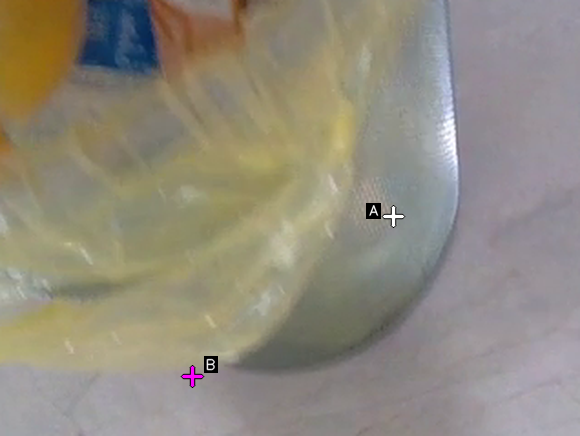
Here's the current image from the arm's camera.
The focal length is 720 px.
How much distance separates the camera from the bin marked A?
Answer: 302 mm
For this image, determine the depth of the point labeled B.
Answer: 432 mm
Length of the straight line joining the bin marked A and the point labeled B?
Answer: 190 mm
